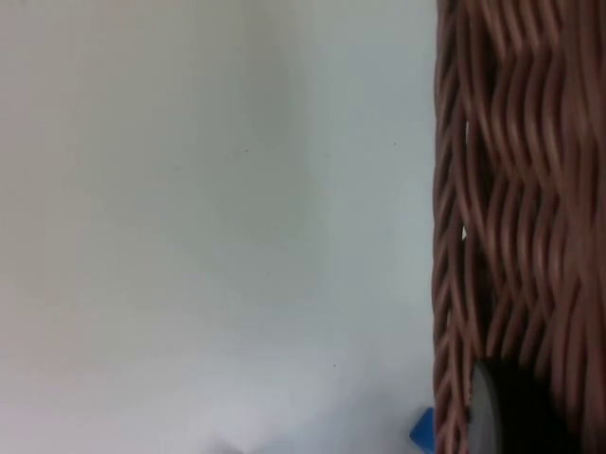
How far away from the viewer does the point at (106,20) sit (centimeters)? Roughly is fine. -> 34
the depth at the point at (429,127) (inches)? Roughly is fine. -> 17
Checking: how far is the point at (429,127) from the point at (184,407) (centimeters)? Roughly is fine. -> 26
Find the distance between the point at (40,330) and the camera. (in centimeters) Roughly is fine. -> 32
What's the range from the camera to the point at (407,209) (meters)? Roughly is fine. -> 0.43
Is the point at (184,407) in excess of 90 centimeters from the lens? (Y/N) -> N
